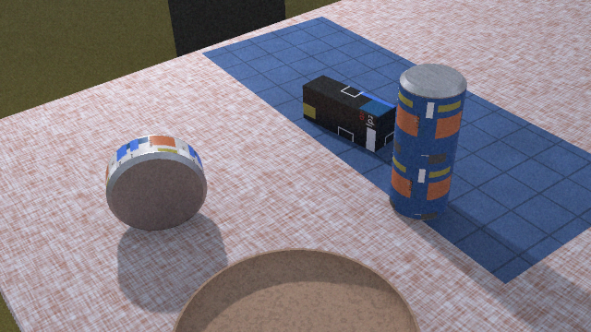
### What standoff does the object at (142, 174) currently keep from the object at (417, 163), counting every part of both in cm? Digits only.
16.4

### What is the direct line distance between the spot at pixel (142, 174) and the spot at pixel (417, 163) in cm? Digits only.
22.8

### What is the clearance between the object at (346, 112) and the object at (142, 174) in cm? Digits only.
16.9

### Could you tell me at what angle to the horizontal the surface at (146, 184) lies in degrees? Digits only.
90

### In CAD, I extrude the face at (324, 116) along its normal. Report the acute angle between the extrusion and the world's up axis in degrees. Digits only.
90

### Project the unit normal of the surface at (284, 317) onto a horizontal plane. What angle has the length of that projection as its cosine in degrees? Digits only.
90

